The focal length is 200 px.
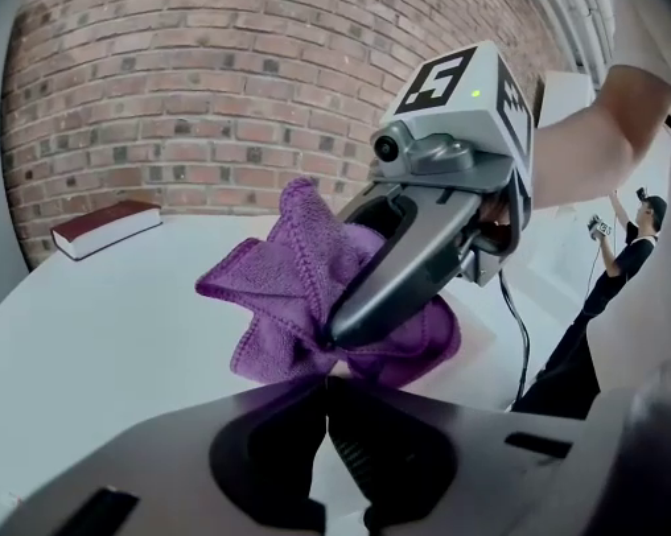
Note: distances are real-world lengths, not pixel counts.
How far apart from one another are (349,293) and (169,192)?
0.608m

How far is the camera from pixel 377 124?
0.561 meters

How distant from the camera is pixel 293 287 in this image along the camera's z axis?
103 mm

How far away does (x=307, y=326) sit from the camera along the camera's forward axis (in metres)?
0.107

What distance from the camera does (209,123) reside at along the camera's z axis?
399mm

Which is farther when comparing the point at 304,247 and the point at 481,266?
the point at 481,266

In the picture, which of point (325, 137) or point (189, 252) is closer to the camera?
point (189, 252)

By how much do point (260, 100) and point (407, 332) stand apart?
611 millimetres

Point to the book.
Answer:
(105,226)

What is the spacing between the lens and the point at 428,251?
102 mm

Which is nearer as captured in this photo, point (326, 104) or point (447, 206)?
point (447, 206)

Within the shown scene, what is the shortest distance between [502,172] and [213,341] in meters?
0.274

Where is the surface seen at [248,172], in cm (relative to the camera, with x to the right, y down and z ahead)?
(-23.7, -26.8, 50.2)

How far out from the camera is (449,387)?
0.196 metres

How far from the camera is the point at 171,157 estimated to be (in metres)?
0.399

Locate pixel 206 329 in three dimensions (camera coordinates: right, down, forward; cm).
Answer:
(-14.0, 6.6, 18.8)

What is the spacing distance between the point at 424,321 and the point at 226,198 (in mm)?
584

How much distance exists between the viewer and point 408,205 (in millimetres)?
122

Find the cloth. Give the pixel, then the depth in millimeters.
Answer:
(288, 276), 102 millimeters
